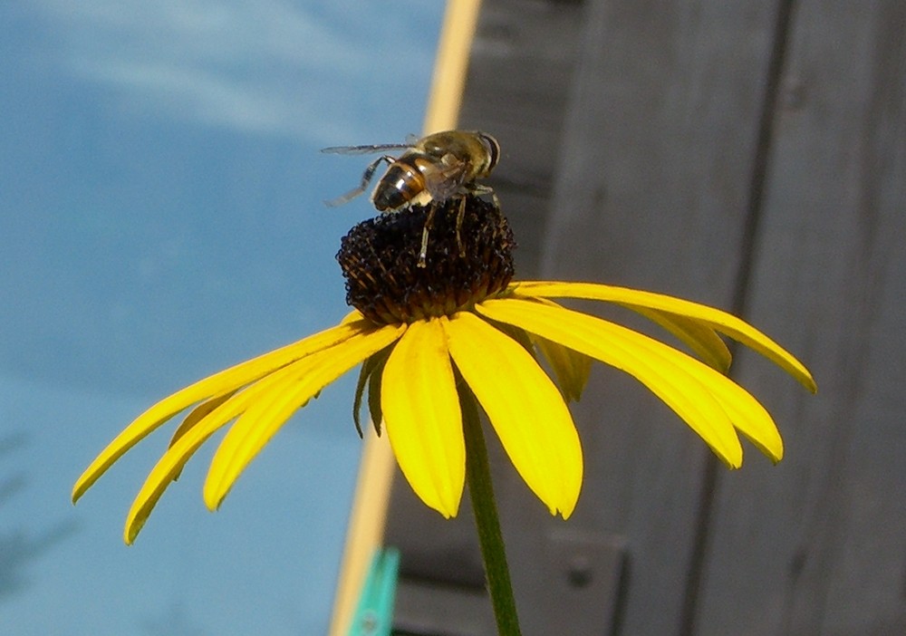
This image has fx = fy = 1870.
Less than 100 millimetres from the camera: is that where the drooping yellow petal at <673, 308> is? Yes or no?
No.
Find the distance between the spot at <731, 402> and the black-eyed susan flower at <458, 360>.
25 millimetres.
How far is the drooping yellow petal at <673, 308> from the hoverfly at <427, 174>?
33 millimetres.
